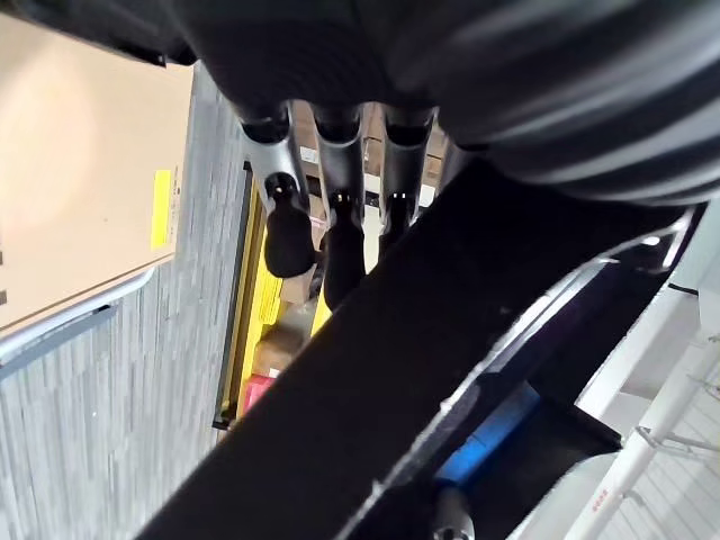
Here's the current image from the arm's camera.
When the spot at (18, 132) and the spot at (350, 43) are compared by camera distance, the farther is the spot at (18, 132).
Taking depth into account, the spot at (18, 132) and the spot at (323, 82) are 31.1 centimeters apart.
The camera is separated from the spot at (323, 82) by 7.7 centimeters.
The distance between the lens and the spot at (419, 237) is 7.7 centimeters.
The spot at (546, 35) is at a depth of 6.1 centimeters.
